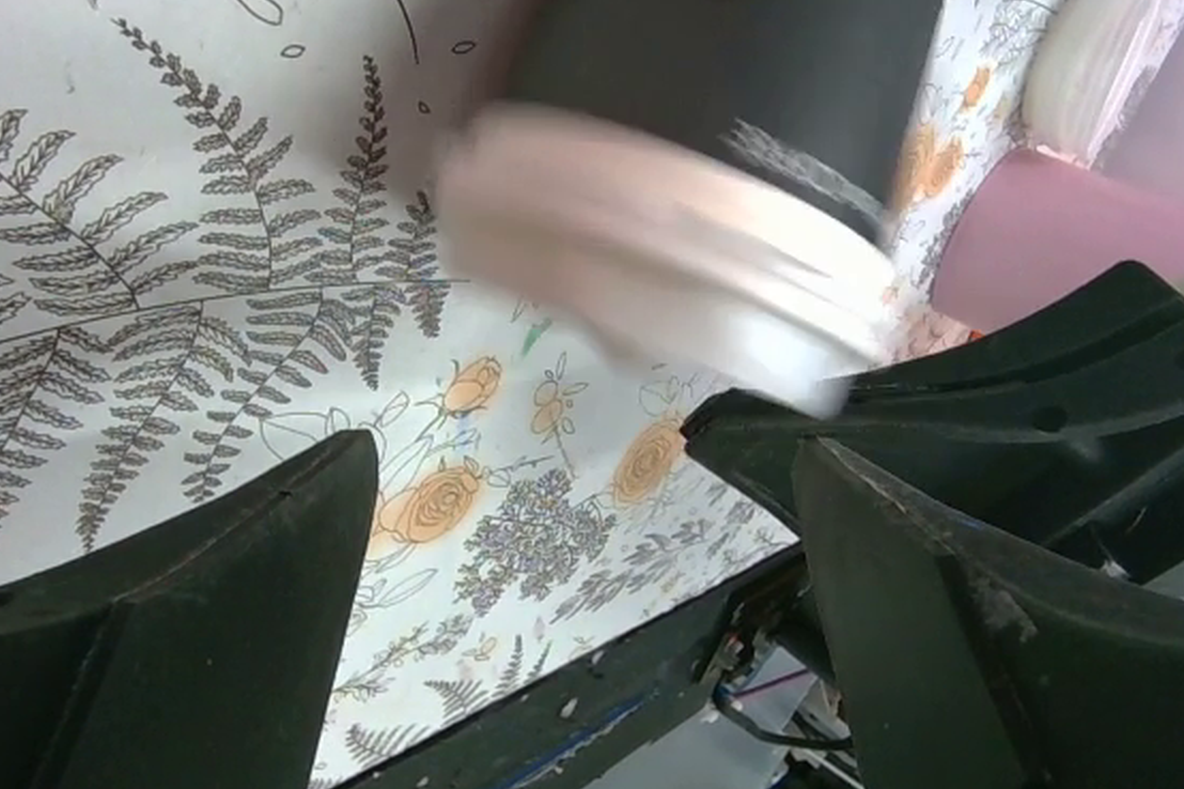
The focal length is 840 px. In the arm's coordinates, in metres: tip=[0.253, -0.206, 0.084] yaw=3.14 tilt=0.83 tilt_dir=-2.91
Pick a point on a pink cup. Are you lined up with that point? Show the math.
Pink cup: at (1048, 223)
Spot straight below the gripper: (364, 299)
Error right in the image ≈ 0.357 m
Error up in the image ≈ -0.117 m (measured parallel to the ground, though from here the point appears above the landing spot)
Image right, in the arm's axes = (cos(yaw), sin(yaw)) = (cos(3.14), sin(3.14)) = (-1.000, 0.002)
Image up, in the arm's axes = (-sin(yaw), cos(yaw)) = (-0.002, -1.000)
Move = error right · image right + error up · image up = 0.357 · (-1.000, 0.002) + (-0.117) · (-0.002, -1.000) = (-0.357, 0.118) m
Target = tip + move = (0.253, -0.206) + (-0.357, 0.118) = (-0.104, -0.088) m
Distance to move = √((-0.357)² + 0.118²) = 0.376 m
Lined up (within 0.02 m)? 0.376 ≥ 0.02, so no
